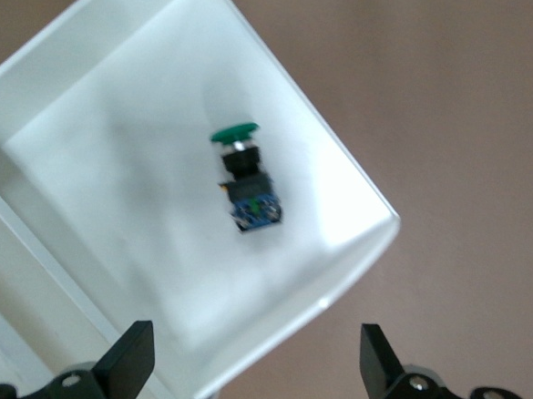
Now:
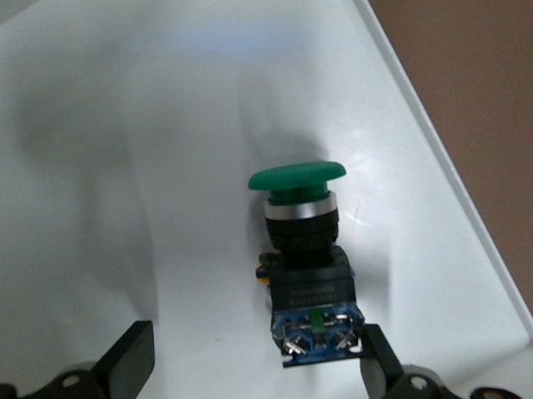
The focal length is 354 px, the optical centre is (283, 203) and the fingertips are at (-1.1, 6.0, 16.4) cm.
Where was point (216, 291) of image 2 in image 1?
[204, 209]
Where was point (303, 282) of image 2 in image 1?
[243, 185]
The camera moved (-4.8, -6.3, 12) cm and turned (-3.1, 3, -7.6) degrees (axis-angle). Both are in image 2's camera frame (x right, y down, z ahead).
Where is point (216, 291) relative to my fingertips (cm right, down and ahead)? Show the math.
Match in image 1: (204, 209)
Lens distortion: small
Without the rotation = (204, 209) rotated by (3.1, -3, 7.6) degrees = (185, 178)
Shift in y = 178 - 291 = -113 px
Pixels from centre = 178 - 203 = -25 px
Depth = (focal length * move down - pixels from centre * move ahead) / shift = (354 * (-6.3) - (-25) * 12) / (-113) = (-2230.2 - (-300)) / (-113) = -1930.2 / (-113) = 17.1 cm
Right of the camera = (x - centre x) * depth / focal length = (216 - 283) * 17.1 / 354 = -3.2 cm
Down from the camera = (y - centre y) * depth / focal length = (291 - 203) * 17.1 / 354 = 4.3 cm
Offset = (right, down, depth) - fingertips = (-3.2, 4.3, 17.1) - (-1.1, 6.0, 16.4) = (-2.1, -1.7, 0.7) cm
Would the fingertips close on that exact spot? maybe
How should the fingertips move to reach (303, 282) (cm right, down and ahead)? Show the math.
Match in image 1: (243, 185)
Lens distortion: small
Without the rotation = (243, 185) rotated by (3.1, -3, 7.6) degrees = (228, 159)
Shift in y = 159 - 282 = -123 px
Pixels from centre = 159 - 203 = -44 px
Depth = (focal length * move down - pixels from centre * move ahead) / shift = (354 * (-6.3) - (-44) * 12) / (-123) = (-2230.2 - (-528)) / (-123) = -1702.2 / (-123) = 13.8 cm
Right of the camera = (x - centre x) * depth / focal length = (303 - 283) * 13.8 / 354 = 0.8 cm
Down from the camera = (y - centre y) * depth / focal length = (282 - 203) * 13.8 / 354 = 3.1 cm
Offset = (right, down, depth) - fingertips = (0.8, 3.1, 13.8) - (-1.1, 6.0, 16.4) = (1.9, -2.9, -2.6) cm
Would the fingertips close on that exact spot? no
